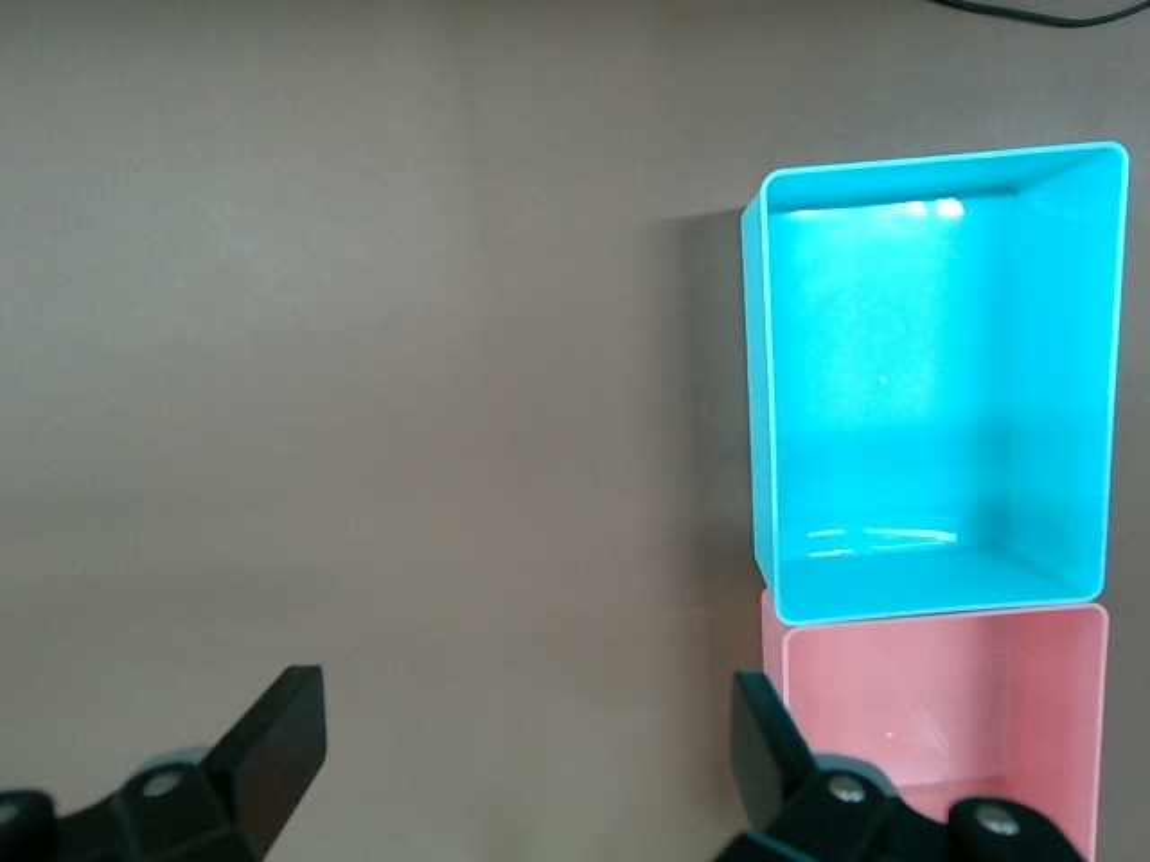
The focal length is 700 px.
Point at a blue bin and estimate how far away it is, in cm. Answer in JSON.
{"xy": [931, 297], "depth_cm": 56.2}
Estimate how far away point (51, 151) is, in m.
0.543
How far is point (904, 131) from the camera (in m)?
0.540
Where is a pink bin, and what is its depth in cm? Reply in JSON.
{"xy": [964, 704], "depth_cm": 62.4}
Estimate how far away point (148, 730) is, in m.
0.628
